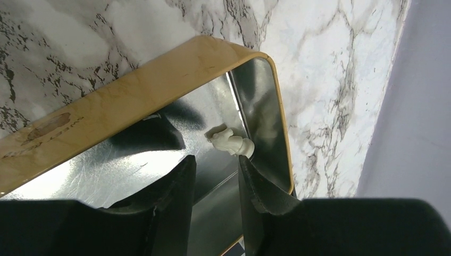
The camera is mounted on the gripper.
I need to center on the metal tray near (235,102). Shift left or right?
My answer: right.
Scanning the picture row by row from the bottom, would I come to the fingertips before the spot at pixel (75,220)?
No.
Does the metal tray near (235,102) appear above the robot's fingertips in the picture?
Yes.
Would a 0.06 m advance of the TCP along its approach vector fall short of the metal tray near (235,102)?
No
